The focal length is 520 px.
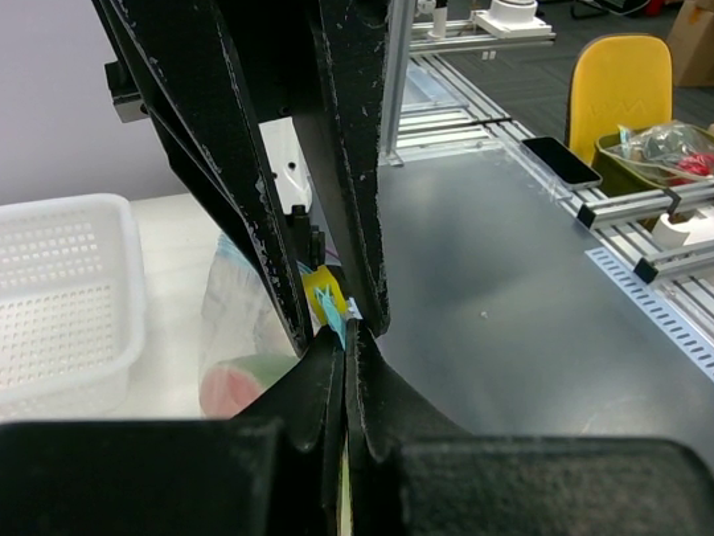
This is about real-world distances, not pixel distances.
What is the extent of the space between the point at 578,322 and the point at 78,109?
2.301 ft

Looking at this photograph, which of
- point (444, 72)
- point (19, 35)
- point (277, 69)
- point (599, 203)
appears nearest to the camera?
point (277, 69)

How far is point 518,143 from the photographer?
942mm

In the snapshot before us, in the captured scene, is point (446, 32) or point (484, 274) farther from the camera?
point (446, 32)

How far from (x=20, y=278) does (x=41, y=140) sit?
0.21m

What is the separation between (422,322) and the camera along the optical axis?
615 mm

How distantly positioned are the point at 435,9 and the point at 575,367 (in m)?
0.97

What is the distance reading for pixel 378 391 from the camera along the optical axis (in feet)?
0.32

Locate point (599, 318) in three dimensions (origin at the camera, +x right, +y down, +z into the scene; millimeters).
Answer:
(297, 62, 639)

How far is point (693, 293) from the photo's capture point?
26.97 inches

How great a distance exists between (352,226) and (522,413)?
1.543ft

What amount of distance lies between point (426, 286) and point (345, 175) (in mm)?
548

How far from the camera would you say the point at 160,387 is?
0.52 meters

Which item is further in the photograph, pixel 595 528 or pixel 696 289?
pixel 696 289

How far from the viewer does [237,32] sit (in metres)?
0.13

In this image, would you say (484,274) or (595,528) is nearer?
(595,528)

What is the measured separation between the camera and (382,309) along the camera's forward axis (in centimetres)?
13.5

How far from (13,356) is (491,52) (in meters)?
1.19

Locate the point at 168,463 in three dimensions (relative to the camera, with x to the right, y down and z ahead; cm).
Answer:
(-1.2, 1.3, 3.3)

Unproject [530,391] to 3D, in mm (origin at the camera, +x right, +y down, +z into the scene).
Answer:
(185, 131, 554)

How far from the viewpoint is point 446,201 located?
79.7cm

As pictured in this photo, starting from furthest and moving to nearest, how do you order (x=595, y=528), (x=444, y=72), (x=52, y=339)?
(x=444, y=72), (x=52, y=339), (x=595, y=528)

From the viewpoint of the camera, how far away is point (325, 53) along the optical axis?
4.33 inches
